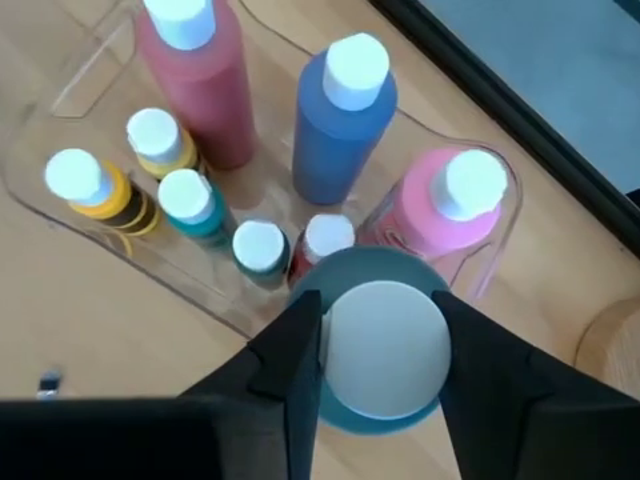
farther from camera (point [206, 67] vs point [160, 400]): point [206, 67]
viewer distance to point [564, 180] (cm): 35.9
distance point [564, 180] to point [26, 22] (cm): 45.6
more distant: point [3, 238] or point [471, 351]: point [3, 238]
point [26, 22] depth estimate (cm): 34.8
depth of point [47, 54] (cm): 34.6
